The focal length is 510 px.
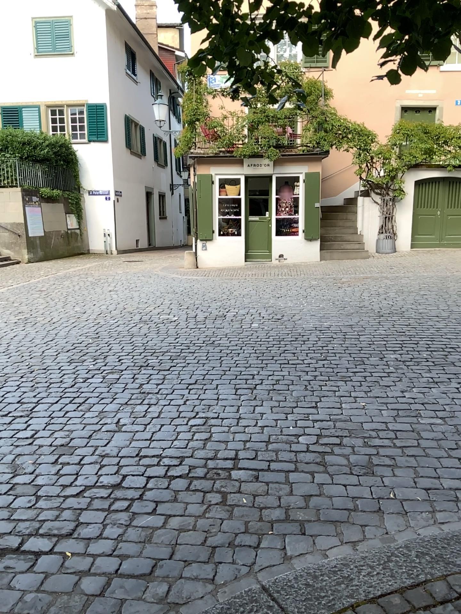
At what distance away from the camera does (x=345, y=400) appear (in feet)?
13.7

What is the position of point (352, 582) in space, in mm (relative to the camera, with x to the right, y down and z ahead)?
(483, 1106, 2029)

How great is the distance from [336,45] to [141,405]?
2956 millimetres

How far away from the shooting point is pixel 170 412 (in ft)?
13.2

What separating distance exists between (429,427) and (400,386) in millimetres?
798

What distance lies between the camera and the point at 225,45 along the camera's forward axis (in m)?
2.89

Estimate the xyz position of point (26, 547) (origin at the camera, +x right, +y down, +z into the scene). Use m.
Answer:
(-0.99, 1.16, 2.45)

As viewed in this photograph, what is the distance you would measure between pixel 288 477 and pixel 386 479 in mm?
575

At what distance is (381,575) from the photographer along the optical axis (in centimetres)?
207

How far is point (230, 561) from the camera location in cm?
231

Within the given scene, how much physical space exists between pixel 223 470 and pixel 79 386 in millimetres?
2065

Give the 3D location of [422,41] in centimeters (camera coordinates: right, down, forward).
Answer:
(100, -139, 268)

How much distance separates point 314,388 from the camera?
4.45 m

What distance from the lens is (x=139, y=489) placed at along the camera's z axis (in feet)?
9.64

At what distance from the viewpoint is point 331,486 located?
294 centimetres

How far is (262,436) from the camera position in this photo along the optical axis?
3592 mm

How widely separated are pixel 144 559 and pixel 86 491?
72cm

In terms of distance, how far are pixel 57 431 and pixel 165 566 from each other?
1759 mm
